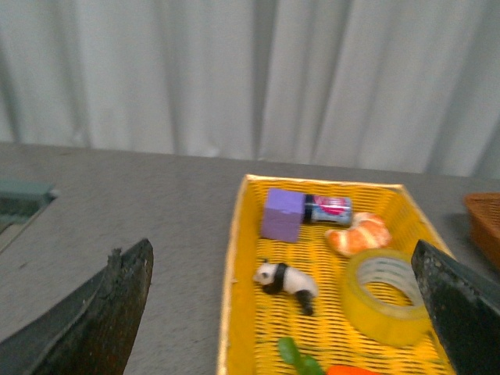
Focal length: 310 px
In its own frame, the gripper should go toward the basket at pixel (255, 318) by 0.003 m to the left and 0.255 m down.
